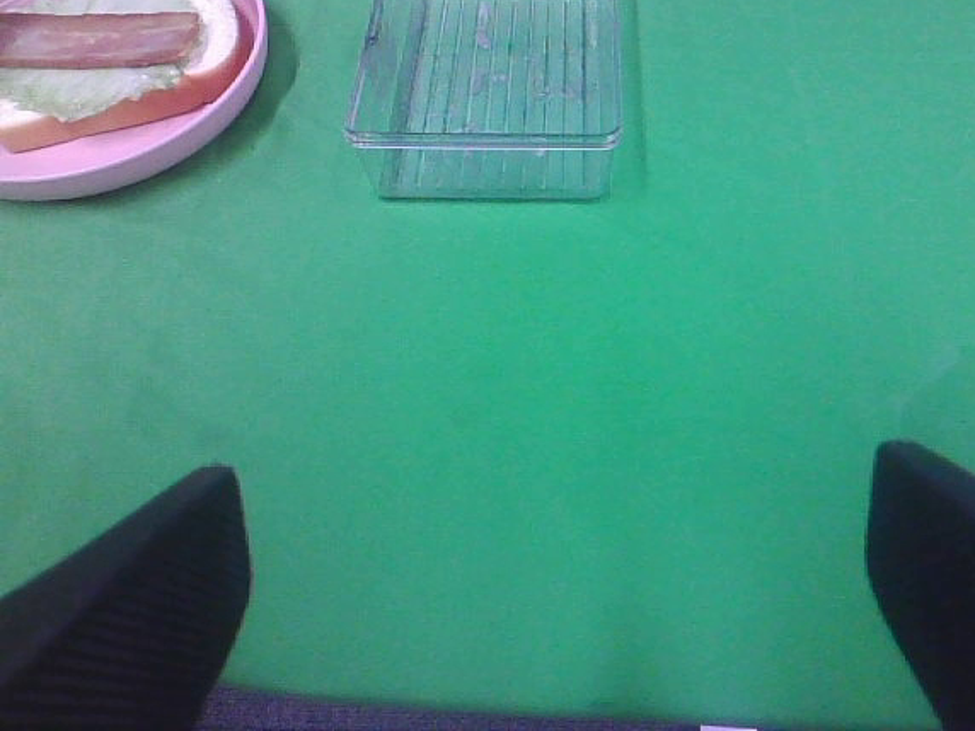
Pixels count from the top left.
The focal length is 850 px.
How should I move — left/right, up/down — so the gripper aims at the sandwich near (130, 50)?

21.8 centimetres left; 2.8 centimetres up

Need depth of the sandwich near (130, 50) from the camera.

about 46.9 centimetres

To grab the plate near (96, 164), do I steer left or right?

left

